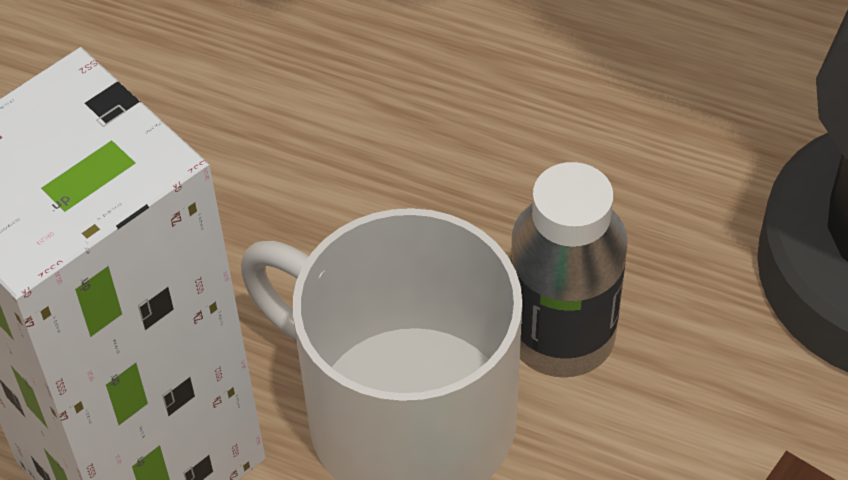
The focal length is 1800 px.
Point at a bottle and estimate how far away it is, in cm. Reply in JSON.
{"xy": [569, 271], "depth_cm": 68.3}
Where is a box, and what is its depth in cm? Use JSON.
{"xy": [114, 292], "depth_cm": 57.0}
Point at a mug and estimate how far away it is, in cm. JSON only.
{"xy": [401, 337], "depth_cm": 74.9}
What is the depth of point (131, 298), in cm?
57.9
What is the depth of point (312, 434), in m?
0.71
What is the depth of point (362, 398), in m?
0.64
